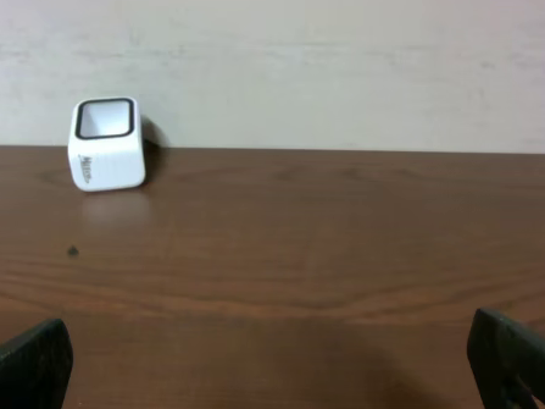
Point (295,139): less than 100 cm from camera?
yes
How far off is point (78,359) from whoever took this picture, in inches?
Close to 11.1 in.
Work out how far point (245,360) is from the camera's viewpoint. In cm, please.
Somewhere near 28.3 cm.
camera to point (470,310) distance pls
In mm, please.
Close to 326 mm.
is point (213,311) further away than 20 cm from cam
yes
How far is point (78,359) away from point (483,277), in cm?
Approximately 34.4 cm.
